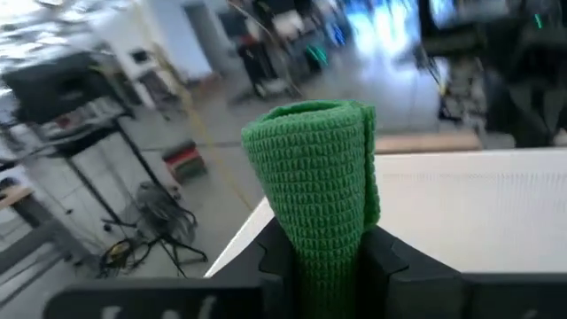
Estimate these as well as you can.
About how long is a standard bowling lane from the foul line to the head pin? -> About 60 feet (18 metres)
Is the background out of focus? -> Yes, it's blurry.
Find out if the green roll seen at (x=316, y=190) is farther than 4 cm from the camera -> yes
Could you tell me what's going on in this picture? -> A dark gripper is holding a folded piece of green, ribbed cloth above a white surface. Behind it is a blurry, tilted view of a room that looks like a lab or workshop, with stands, cables and other equipment on a grey floor.
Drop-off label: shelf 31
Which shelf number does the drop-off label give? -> The label gives shelf 31.
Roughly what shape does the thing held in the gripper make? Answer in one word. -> Cone
